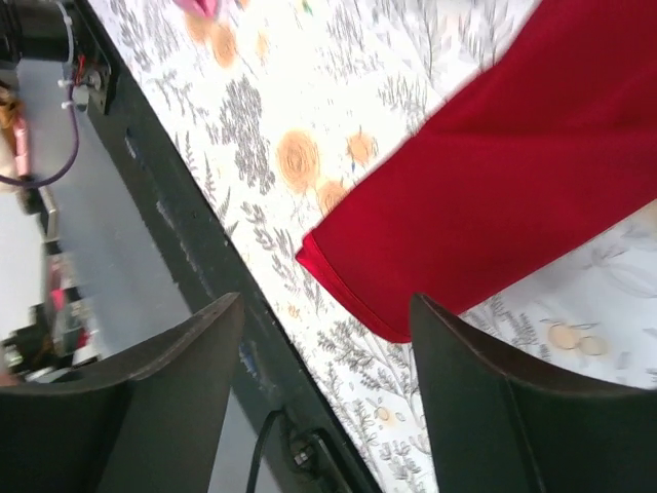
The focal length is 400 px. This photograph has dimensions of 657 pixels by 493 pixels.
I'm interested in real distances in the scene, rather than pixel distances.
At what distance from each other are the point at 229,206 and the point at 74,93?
342 millimetres

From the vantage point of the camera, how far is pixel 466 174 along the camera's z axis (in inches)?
6.44

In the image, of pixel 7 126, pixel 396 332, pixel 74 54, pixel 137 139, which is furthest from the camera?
pixel 7 126

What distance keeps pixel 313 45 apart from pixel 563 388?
22.2 cm

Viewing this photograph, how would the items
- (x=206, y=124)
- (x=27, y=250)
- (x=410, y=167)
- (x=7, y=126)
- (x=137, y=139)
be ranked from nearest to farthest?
(x=410, y=167)
(x=206, y=124)
(x=137, y=139)
(x=7, y=126)
(x=27, y=250)

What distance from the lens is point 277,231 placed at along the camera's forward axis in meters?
0.294

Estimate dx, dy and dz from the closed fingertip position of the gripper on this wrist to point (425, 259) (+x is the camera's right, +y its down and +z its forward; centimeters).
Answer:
(4.5, -1.5, 3.4)

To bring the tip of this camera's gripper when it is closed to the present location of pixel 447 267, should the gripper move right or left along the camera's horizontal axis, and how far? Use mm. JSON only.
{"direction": "right", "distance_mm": 54}

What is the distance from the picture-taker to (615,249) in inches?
6.01

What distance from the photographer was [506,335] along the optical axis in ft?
0.627

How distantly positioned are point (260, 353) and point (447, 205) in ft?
0.773

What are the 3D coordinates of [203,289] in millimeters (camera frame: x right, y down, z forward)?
(-122, 37, 393)

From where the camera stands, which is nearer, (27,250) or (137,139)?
(137,139)

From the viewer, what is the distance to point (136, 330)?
1.875 ft

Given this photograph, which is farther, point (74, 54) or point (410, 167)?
point (74, 54)

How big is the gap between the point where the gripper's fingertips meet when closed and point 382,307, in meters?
0.056

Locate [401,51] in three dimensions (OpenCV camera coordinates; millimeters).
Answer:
(35, -97, 195)

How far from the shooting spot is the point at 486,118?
0.157 meters

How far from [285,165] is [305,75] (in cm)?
5.9

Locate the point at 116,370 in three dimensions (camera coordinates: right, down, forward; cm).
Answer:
(-4.1, 2.3, 7.7)

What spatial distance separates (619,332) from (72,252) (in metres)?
0.812

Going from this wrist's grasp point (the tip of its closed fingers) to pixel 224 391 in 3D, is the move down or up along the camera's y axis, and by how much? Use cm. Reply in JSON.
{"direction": "down", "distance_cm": 2.5}

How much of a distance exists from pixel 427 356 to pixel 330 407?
198 mm

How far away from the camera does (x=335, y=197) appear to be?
9.73 inches

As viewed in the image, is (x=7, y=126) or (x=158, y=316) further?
(x=7, y=126)

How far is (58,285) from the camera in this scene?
829mm

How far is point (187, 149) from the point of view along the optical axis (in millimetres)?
355
